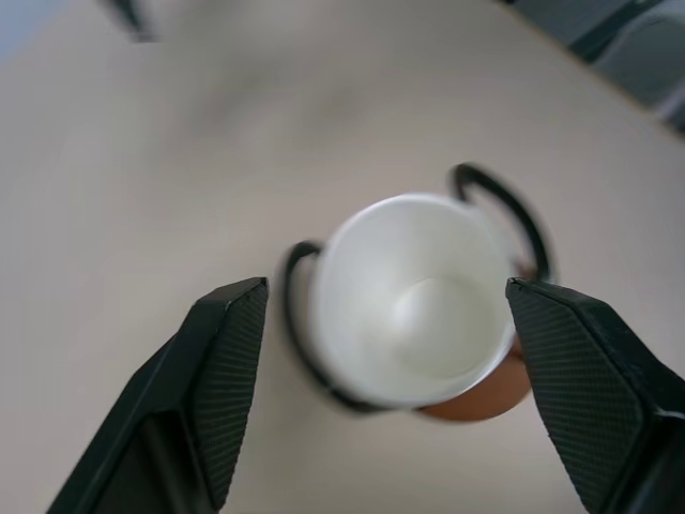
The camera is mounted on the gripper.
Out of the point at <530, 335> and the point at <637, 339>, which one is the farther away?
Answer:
point at <530, 335>
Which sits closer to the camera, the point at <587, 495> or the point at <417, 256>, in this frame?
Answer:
point at <587, 495>
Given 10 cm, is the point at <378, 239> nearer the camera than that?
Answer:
nope
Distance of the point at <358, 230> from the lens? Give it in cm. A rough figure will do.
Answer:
19
